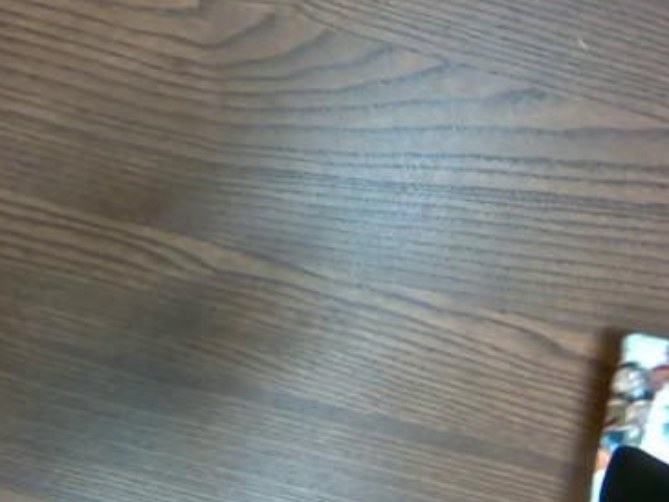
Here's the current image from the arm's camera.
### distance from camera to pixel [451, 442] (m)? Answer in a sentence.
The range from the camera to pixel [451, 442] is 0.339 metres.

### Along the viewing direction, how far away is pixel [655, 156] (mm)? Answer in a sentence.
Relative to the camera, pixel [655, 156] sits at a depth of 337 millimetres.

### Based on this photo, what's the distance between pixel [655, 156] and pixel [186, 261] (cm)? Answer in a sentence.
Pixel [655, 156] and pixel [186, 261] sit about 25.8 centimetres from each other.

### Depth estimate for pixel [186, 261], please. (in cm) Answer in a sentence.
Along the camera's viewing axis, pixel [186, 261] is 31.2 centimetres out.

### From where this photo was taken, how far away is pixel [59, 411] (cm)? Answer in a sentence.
Pixel [59, 411] appears at a camera distance of 31.1 centimetres.

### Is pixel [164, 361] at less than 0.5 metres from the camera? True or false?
True.

